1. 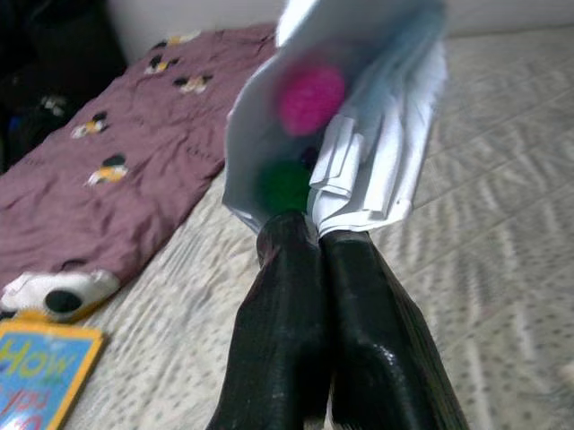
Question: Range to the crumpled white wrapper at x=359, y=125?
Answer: 9.7 centimetres.

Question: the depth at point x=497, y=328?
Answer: 42.0 centimetres.

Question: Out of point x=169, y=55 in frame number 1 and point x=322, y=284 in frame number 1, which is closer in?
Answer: Point x=322, y=284 in frame number 1.

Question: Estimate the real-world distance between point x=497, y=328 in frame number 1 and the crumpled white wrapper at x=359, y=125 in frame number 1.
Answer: 42.2 centimetres.

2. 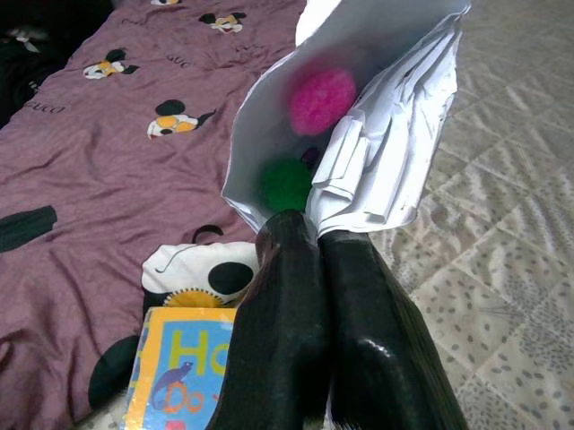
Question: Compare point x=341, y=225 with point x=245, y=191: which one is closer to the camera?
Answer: Point x=341, y=225.

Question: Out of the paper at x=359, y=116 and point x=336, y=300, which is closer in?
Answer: Point x=336, y=300.

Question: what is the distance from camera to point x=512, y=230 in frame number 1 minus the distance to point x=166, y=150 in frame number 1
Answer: -32.2 centimetres.

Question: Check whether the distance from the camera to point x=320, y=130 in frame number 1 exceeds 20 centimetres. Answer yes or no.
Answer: No.

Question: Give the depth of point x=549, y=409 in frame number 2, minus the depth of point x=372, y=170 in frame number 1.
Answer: 24.5 centimetres.

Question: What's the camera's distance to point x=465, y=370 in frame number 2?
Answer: 36.5 centimetres.

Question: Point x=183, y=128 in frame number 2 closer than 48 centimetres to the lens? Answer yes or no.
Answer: No.

